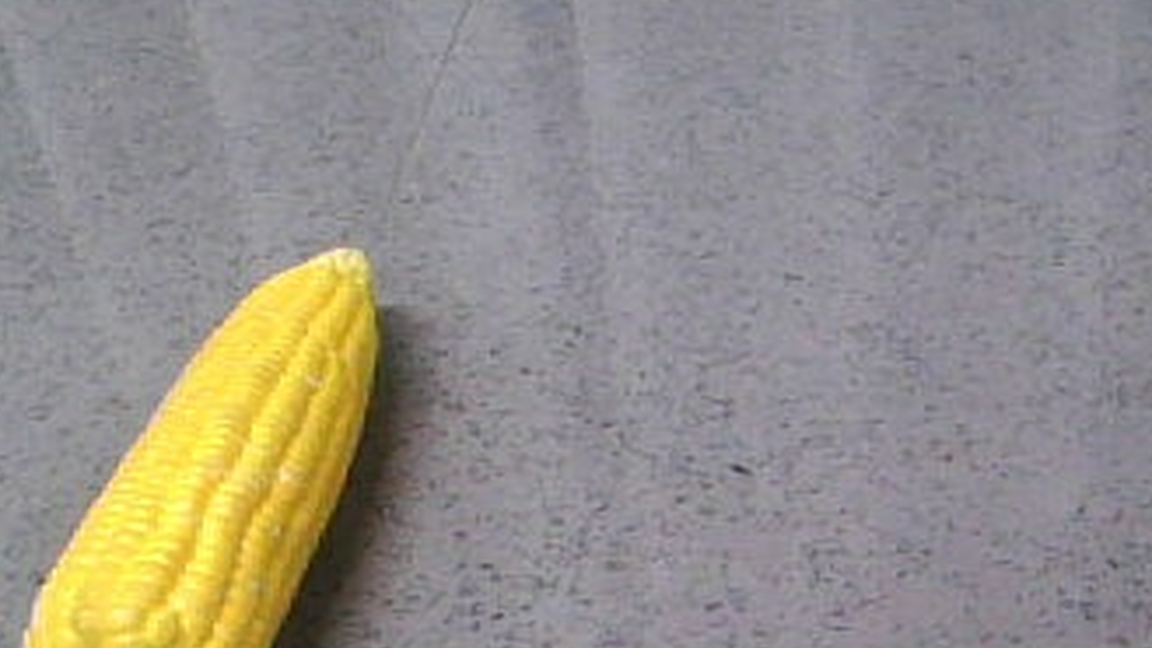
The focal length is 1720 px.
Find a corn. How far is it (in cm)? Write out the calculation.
Position in the image: (180, 569)
Edges: (128, 458), (312, 544)
Apparent size = √((312 − 128)² + (544 − 458)²) = 203 px
Actual size ≈ 4.5 cm
Distance from the camera = focal length × actual size ÷ apparent size = 1720 × 4.5 ÷ 203 = 38.1 cm
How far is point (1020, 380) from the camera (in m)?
0.48
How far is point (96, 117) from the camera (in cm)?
64.1
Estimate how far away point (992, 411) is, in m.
0.47
